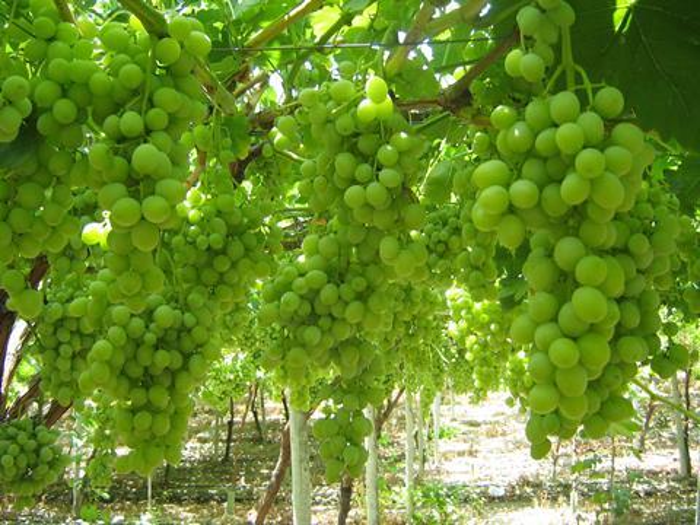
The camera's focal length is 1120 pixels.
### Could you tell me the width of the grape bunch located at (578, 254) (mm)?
approximately 164 mm

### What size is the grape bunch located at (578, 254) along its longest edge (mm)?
approximately 288 mm

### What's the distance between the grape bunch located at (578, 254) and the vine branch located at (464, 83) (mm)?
approximately 375 mm

